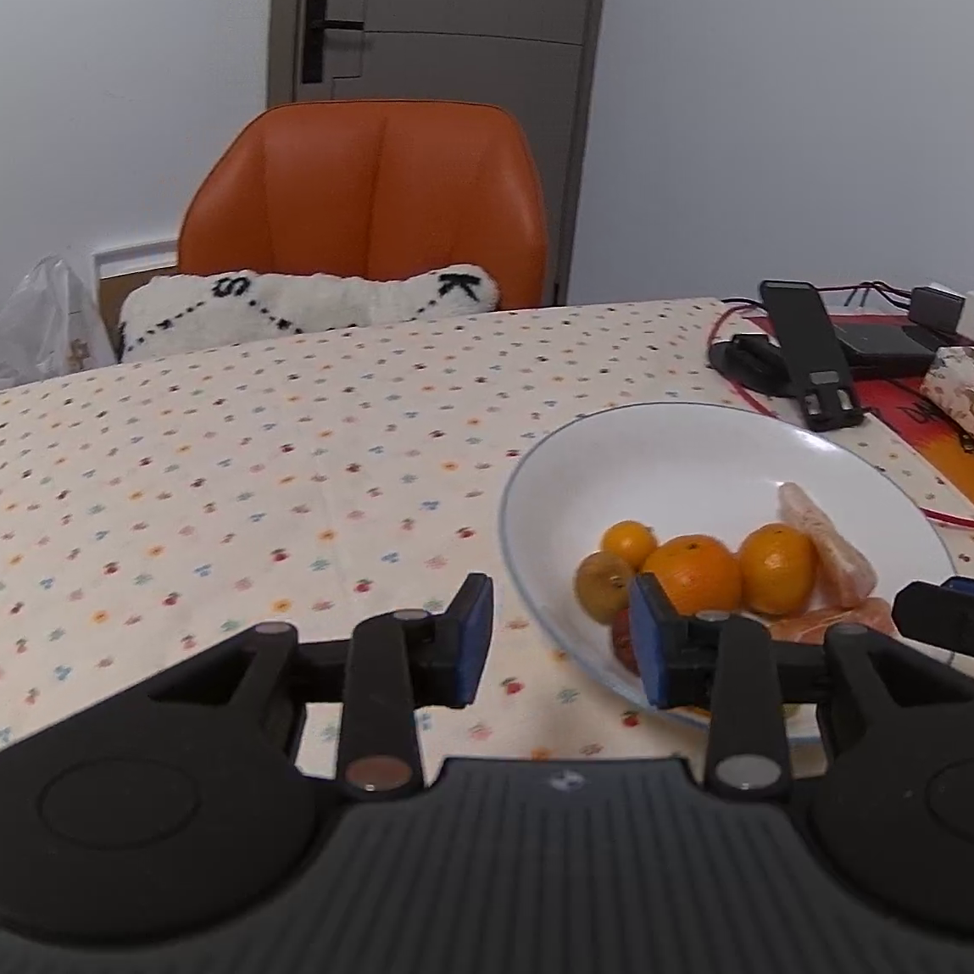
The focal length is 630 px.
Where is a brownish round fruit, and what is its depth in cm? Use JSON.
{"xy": [604, 585], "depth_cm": 23.6}
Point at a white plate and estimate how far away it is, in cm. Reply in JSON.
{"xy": [700, 449], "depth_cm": 32.8}
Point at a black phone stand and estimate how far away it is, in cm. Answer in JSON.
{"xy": [815, 364], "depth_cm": 42.3}
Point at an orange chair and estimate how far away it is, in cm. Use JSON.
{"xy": [365, 203], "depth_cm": 73.6}
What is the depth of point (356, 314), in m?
0.670
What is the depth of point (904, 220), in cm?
85.4
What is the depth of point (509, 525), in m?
0.243
